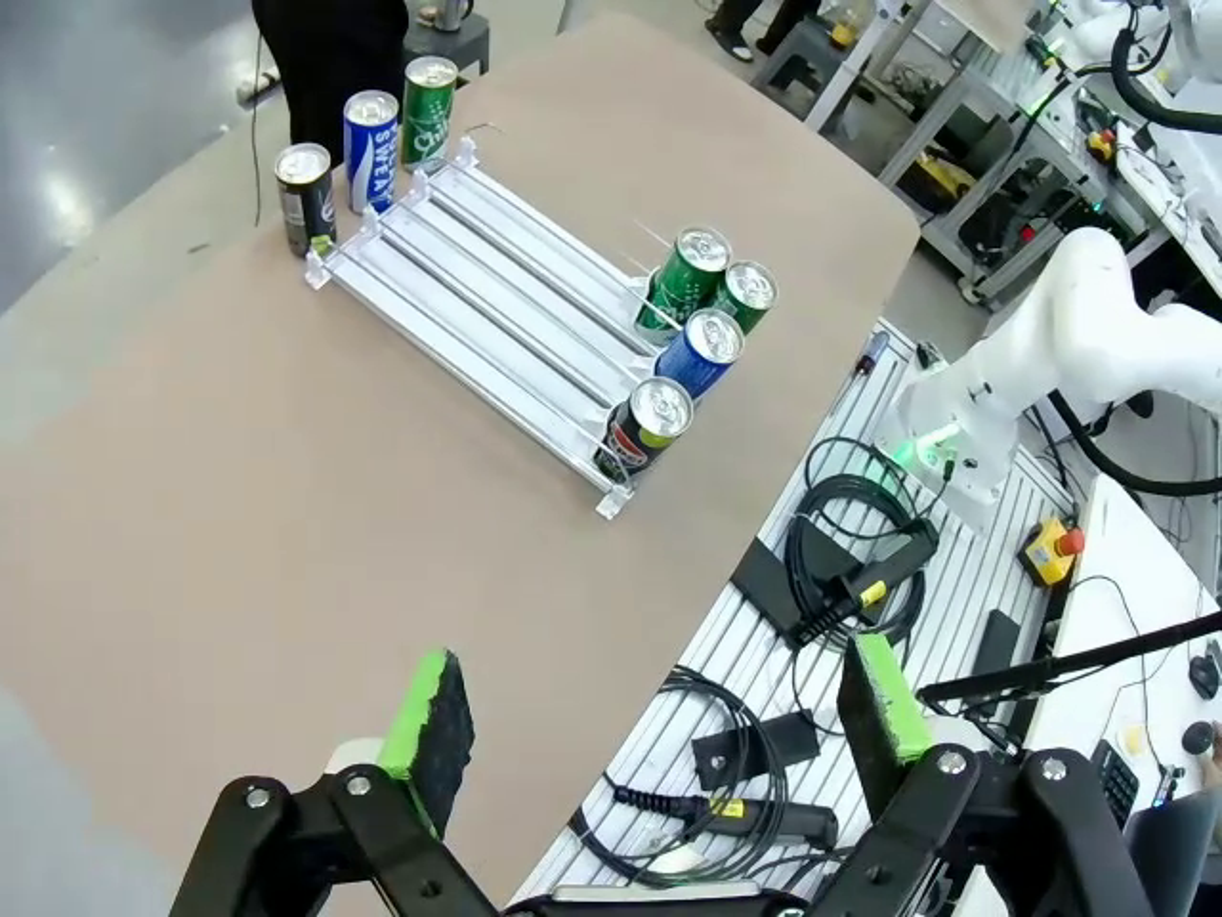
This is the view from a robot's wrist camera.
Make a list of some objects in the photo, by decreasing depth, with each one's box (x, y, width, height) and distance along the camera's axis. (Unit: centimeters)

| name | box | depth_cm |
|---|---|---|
| black keypad | [1092, 741, 48, 88] | 71.4 |
| silver metal rack | [306, 138, 353, 382] | 66.9 |
| green soda can | [401, 55, 57, 115] | 59.2 |
| green soda can | [710, 262, 67, 72] | 57.8 |
| green soda can | [636, 227, 95, 115] | 57.7 |
| blue soda can | [344, 90, 55, 124] | 56.4 |
| blue soda can | [655, 308, 90, 91] | 54.7 |
| black soda can | [275, 143, 63, 115] | 53.8 |
| black soda can | [594, 376, 101, 107] | 53.2 |

